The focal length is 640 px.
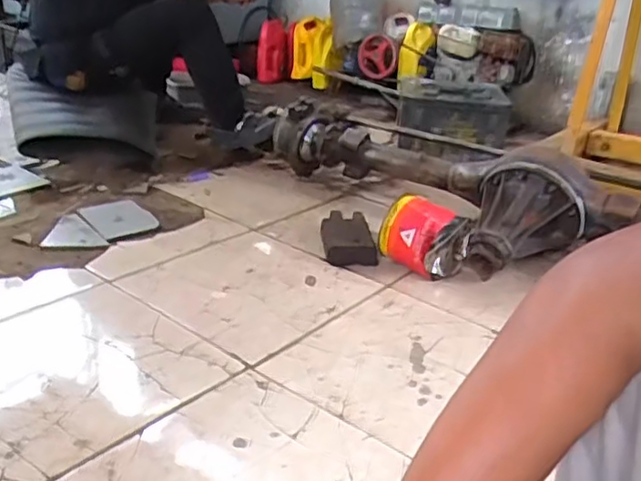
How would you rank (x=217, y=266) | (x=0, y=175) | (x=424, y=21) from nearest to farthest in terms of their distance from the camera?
(x=217, y=266)
(x=0, y=175)
(x=424, y=21)

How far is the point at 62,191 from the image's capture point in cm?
172.4

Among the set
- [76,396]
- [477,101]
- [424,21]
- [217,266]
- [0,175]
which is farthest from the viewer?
[424,21]

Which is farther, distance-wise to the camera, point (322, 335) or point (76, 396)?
point (322, 335)

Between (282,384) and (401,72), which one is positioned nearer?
(282,384)

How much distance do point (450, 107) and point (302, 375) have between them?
140.2 cm

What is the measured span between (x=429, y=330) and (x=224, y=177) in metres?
0.86

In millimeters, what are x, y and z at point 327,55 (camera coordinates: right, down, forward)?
(31, -801, 2769)

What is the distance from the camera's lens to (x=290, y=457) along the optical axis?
0.89m

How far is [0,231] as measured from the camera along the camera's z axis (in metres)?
1.43

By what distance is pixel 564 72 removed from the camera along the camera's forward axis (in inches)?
96.80

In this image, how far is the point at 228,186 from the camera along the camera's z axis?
178.8 centimetres

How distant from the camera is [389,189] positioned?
6.198 ft

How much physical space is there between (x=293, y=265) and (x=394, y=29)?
1521 millimetres

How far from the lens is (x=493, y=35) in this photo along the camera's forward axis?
7.739 ft

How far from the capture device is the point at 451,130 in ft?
7.22

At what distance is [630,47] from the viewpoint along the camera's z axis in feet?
6.91

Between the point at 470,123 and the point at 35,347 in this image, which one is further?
the point at 470,123

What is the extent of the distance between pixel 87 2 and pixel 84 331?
0.97m

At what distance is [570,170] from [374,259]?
489mm

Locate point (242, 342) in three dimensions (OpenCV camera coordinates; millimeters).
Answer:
(-137, 181, 1135)

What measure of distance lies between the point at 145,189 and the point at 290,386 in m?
0.93

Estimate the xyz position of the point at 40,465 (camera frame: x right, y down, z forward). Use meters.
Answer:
(-0.362, 0.292, 0.846)
